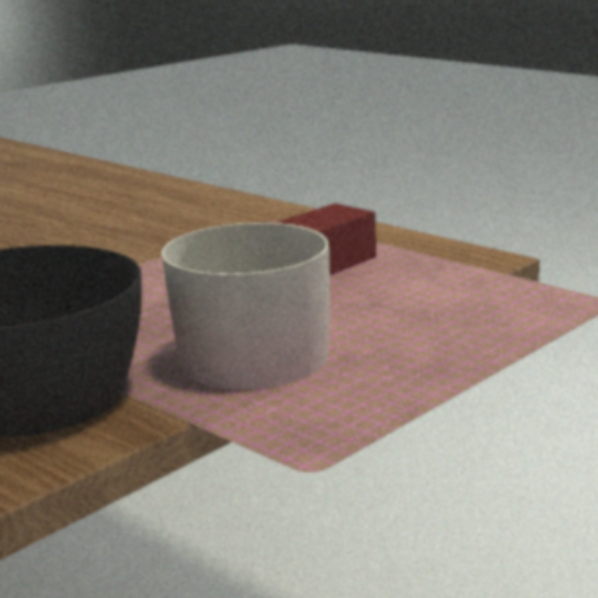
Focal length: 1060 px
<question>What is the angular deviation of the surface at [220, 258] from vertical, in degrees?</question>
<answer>Approx. 2°.</answer>
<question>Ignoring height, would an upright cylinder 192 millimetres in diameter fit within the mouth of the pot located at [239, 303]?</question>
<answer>No.</answer>
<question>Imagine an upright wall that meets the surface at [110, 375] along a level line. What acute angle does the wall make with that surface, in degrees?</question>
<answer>Approx. 19°.</answer>
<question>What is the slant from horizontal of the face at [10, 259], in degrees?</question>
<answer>Approx. 85°.</answer>
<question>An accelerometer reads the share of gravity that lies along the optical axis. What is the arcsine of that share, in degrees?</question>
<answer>Approx. 21°.</answer>
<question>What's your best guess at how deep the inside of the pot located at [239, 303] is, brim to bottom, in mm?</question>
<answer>Approx. 85 millimetres.</answer>
